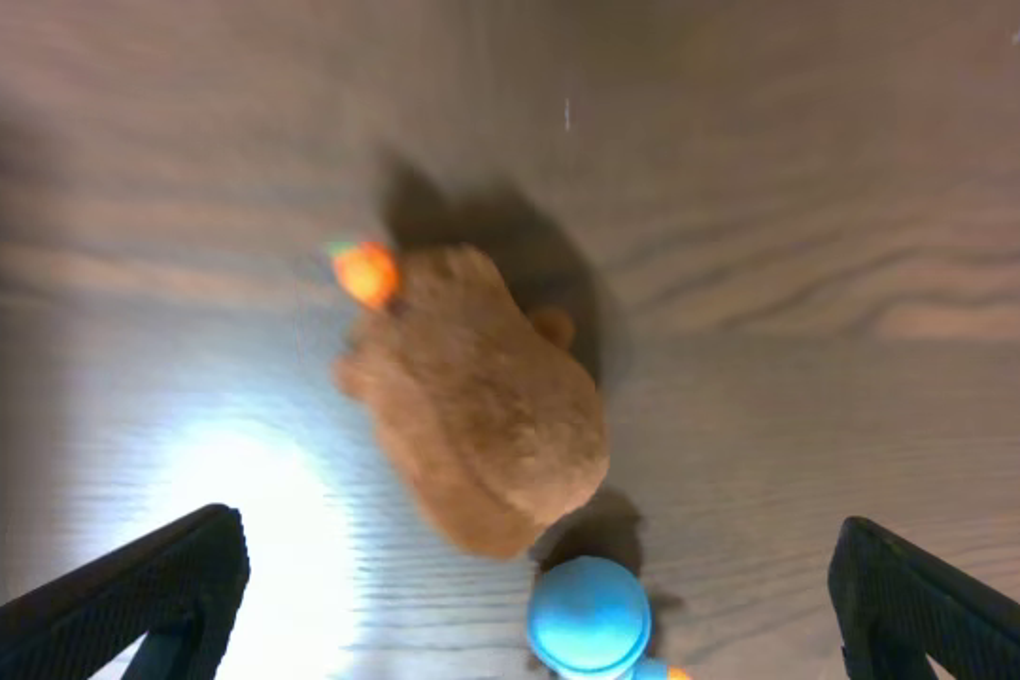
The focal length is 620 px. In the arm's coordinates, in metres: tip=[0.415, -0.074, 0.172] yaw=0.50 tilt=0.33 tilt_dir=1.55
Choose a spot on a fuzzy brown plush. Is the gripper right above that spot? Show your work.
Fuzzy brown plush: at (473, 388)
Going straight down, the gripper lands at: (476, 402)
Gap right in the picture ≈ 0.000 m
Gap up in the picture ≈ 0.004 m
Picture right, in the arm's axes = (cos(yaw), sin(yaw)) = (cos(0.50), sin(0.50)) = (0.878, 0.479)
Picture up, in the arm's axes = (-sin(yaw), cos(yaw)) = (-0.479, 0.878)
Move = gap right × picture right + gap up × picture up = 0.000 × (0.878, 0.479) + 0.004 × (-0.479, 0.878) = (-0.002, 0.004) m
Goal = tip + move = (0.415, -0.074) + (-0.002, 0.004) = (0.413, -0.070) m
Length of the move = √((-0.002)² + 0.004²) = 0.004 m
Lined up (within 0.02 m)? 0.004 < 0.02, so yes
